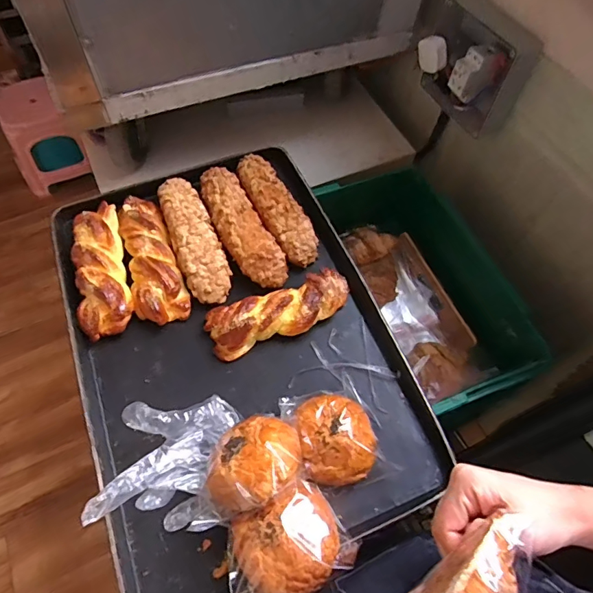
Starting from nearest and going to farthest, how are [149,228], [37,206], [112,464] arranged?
[112,464] < [149,228] < [37,206]

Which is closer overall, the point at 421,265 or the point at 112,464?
the point at 112,464

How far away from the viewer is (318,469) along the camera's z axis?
0.510 meters

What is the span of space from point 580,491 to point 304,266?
0.433 m

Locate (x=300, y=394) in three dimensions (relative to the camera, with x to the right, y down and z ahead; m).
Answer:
(0.005, 0.129, 0.587)

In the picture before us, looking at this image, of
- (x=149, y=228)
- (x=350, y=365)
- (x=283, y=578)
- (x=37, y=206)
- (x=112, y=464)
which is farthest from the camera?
(x=37, y=206)

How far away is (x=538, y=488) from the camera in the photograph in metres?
0.336

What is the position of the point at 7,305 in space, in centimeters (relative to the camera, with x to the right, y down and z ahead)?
(-88.2, 2.6, 136.6)

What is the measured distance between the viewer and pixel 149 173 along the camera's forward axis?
85.1 cm

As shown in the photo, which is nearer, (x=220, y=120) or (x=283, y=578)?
(x=283, y=578)

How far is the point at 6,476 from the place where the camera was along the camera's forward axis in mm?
1213

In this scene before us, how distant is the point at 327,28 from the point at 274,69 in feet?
0.333

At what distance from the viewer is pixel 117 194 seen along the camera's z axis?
716 mm

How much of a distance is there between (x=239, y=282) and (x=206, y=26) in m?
0.363

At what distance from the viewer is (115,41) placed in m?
0.597

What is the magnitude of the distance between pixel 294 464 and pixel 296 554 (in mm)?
82

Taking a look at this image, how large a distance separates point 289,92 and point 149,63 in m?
0.339

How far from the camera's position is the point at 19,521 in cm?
112.4

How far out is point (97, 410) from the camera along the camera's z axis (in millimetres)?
567

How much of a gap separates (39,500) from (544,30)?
1442mm

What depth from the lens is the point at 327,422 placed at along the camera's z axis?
520 mm

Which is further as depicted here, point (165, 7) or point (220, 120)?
point (220, 120)

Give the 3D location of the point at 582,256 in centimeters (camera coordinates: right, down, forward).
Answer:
(45.6, -6.4, 71.2)
